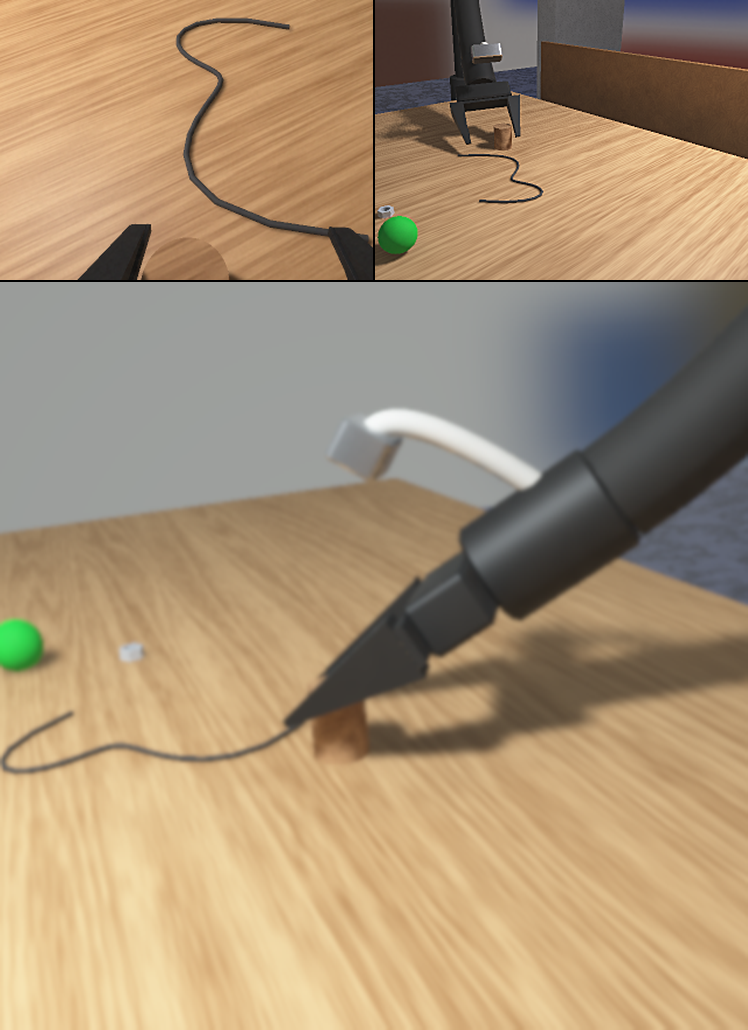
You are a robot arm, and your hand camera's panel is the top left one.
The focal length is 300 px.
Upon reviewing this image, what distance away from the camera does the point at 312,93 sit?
19.6 cm

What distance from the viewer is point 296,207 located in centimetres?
15.4

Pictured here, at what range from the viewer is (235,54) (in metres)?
0.229

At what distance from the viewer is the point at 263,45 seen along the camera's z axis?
0.752 ft

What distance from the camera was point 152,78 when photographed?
0.227 meters

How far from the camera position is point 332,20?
234 millimetres

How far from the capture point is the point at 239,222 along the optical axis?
15.5cm
